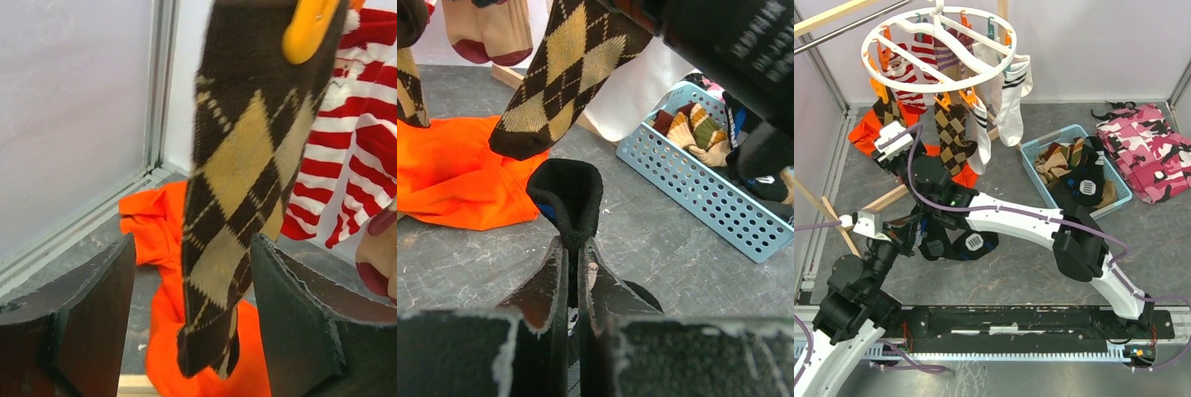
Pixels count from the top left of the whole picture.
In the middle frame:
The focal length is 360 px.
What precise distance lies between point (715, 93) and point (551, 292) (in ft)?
2.38

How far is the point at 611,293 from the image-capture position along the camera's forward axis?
8.7 cm

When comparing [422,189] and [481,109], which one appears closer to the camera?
[422,189]

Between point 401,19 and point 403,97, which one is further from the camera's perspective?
point 403,97

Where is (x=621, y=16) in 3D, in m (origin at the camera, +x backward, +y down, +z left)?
(-0.251, -0.128, -0.018)

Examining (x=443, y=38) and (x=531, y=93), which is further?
(x=443, y=38)

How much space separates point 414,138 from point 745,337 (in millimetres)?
449

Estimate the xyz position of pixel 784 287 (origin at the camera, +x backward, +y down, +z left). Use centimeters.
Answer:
(-49.1, 12.0, -25.5)

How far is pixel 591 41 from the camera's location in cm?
25.7

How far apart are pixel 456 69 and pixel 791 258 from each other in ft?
2.05

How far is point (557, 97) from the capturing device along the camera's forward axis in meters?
0.28

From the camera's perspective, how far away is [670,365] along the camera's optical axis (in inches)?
1.21

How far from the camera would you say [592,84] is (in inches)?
11.41

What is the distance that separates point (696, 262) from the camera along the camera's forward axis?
18.62 inches

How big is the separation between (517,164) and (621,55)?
0.25 meters

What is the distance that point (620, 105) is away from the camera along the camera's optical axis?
32.8 cm

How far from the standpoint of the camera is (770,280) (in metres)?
0.49
